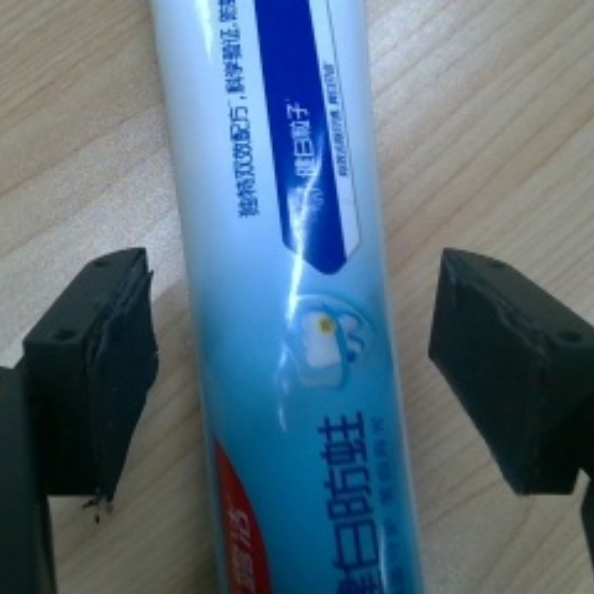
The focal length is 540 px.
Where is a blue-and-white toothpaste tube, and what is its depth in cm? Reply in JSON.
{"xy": [266, 58], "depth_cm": 9.8}
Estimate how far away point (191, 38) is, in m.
0.10
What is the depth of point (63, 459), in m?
0.07
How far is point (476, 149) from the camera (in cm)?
13.1
